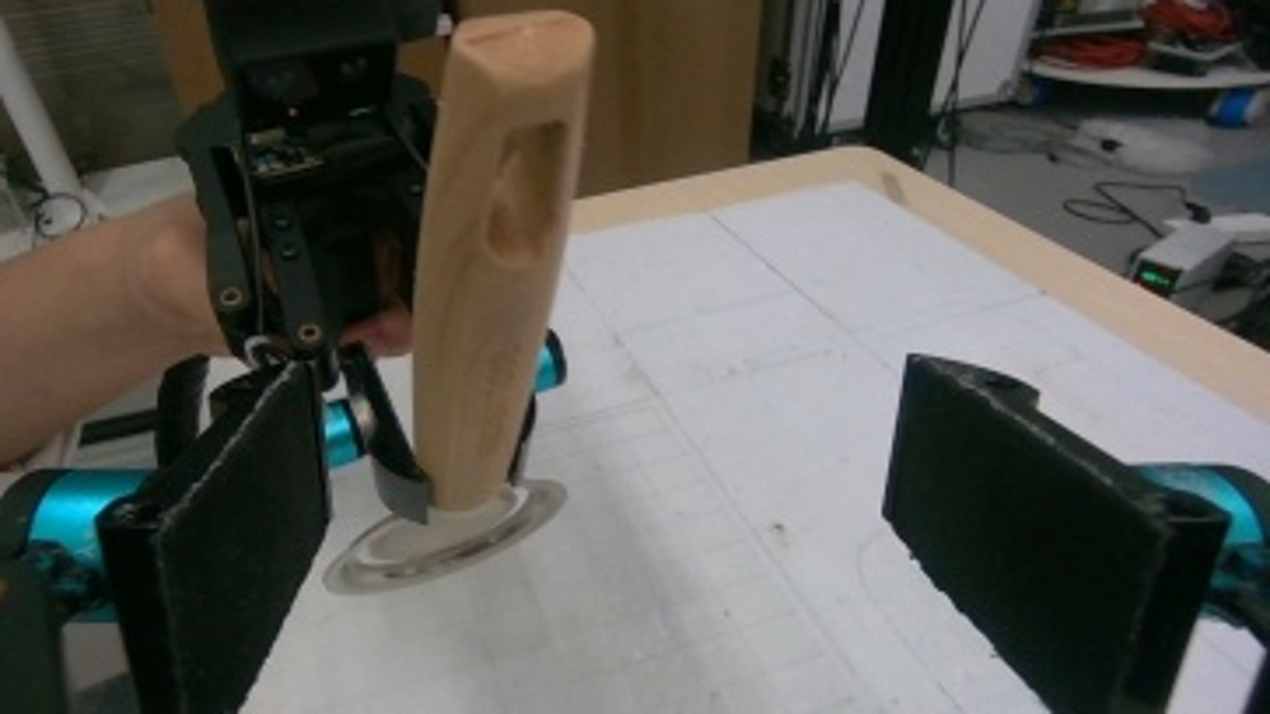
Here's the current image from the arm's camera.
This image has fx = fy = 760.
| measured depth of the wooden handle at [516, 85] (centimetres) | 8.0 |
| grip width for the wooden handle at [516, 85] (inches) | 0.8 |
